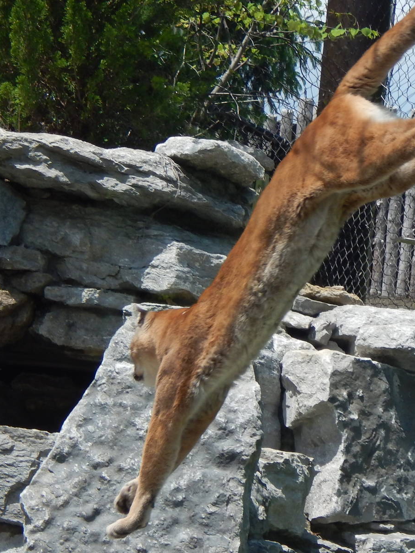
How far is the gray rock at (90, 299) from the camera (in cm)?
940.0
